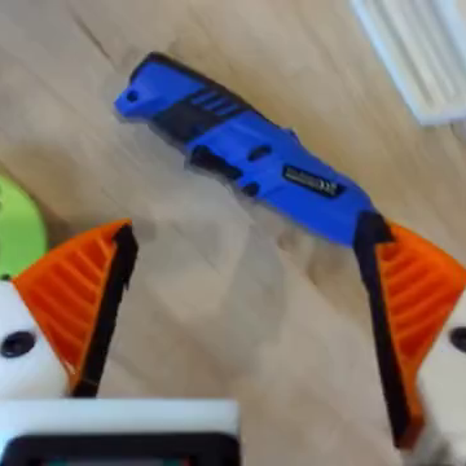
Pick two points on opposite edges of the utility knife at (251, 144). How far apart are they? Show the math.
Actual size ≈ 4.7 cm
Edges: (229, 181), (267, 120)
Apparent size = √((267 − 229)² + (181 − 120)²) = 72 px
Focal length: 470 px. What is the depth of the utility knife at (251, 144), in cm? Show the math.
Distance from the camera = focal length × actual size / apparent size = 470 × 4.7 / 72 = 30.7 cm
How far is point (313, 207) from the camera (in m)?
0.32
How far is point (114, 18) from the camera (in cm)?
30.4
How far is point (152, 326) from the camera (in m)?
0.31
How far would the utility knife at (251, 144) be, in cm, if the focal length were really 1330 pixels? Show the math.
Distance from the camera = focal length × actual size / apparent size = 1330 × 4.7 / 72 = 86.8 cm
